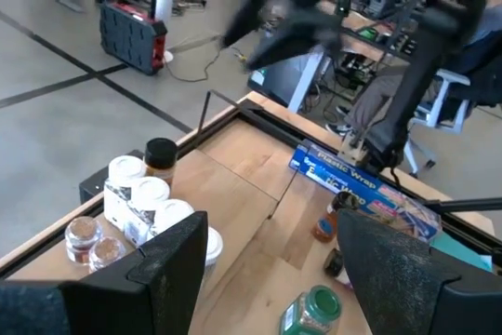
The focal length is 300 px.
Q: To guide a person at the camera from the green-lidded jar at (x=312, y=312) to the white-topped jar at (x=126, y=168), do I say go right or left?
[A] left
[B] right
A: [A]
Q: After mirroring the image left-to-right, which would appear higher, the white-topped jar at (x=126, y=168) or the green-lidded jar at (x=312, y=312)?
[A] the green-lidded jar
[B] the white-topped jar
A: [B]
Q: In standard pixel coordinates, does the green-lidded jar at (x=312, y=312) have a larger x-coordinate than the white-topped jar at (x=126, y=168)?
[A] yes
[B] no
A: [A]
